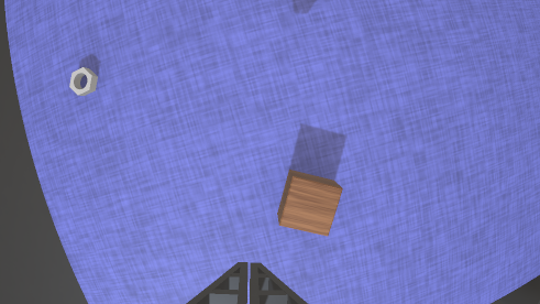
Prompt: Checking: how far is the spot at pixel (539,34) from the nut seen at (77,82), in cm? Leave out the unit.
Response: 42.1

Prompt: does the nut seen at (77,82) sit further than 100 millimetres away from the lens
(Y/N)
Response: Y

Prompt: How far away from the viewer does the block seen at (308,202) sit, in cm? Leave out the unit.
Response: 21.0

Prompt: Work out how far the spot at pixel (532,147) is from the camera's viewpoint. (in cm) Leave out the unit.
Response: 24.1

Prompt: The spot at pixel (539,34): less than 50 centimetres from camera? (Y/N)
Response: Y

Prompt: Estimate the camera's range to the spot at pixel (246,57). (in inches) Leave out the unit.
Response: 8.9

